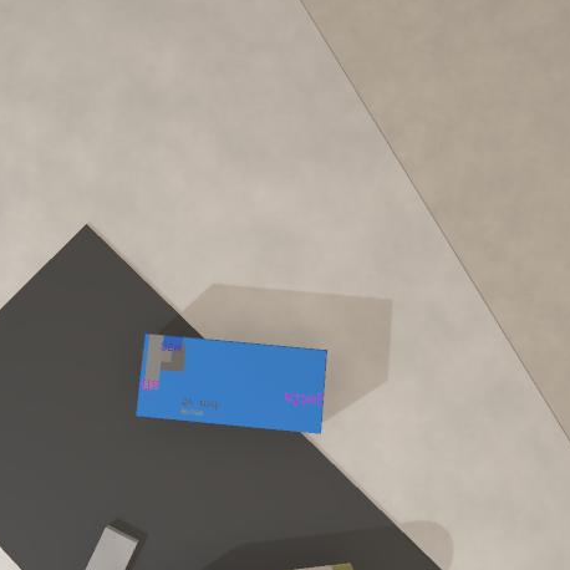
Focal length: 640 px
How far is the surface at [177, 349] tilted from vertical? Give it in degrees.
90
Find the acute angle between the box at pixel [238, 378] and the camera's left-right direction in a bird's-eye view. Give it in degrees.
5
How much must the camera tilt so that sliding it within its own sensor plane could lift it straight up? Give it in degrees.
81
